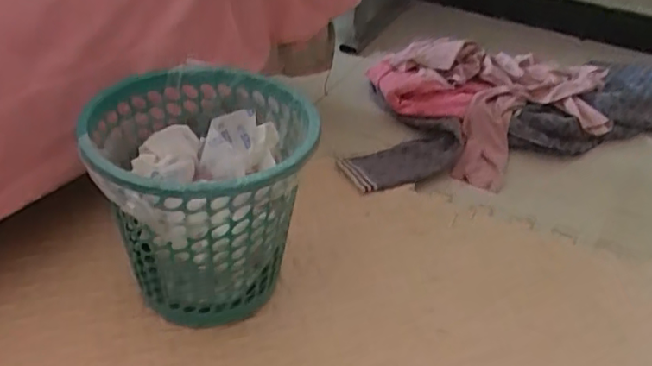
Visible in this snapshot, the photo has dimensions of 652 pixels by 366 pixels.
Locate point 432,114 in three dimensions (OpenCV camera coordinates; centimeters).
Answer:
(20.7, -13.4, 118.7)

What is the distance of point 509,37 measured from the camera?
1649 mm

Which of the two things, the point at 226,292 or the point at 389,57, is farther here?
the point at 389,57

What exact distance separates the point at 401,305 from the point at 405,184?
0.29 meters

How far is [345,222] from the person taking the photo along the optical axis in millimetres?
897

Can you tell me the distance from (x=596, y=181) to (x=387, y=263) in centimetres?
46.7

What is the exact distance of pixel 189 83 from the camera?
0.73 meters

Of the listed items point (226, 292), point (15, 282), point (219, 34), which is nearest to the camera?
point (226, 292)

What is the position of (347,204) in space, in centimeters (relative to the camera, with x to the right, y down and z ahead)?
(3.3, 3.3, 93.4)

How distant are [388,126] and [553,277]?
449mm

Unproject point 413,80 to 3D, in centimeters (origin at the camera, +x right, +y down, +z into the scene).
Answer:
(17.8, -20.8, 123.7)

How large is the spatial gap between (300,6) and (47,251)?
543 mm

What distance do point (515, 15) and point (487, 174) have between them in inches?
34.37

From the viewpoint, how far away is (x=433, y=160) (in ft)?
3.58

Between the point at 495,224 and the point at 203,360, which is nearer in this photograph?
the point at 203,360

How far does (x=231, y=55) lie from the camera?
3.180ft

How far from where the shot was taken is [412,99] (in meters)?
1.20

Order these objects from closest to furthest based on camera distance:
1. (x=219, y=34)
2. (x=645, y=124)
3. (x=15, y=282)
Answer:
(x=15, y=282), (x=219, y=34), (x=645, y=124)

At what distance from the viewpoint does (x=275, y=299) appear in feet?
2.57

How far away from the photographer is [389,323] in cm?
75.6

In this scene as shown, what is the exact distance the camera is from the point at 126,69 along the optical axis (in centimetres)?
80.4

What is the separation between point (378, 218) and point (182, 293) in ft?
1.14

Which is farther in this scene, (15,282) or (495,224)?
(495,224)
